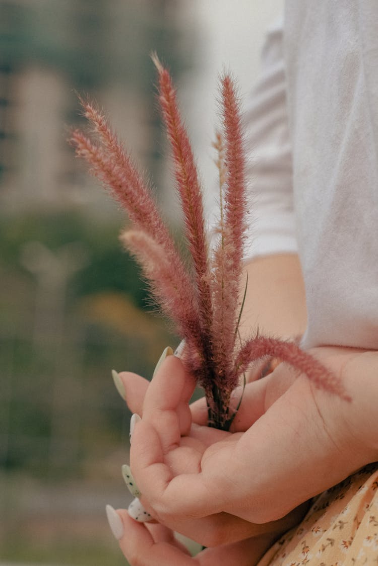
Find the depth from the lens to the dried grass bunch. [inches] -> around 19.8 inches
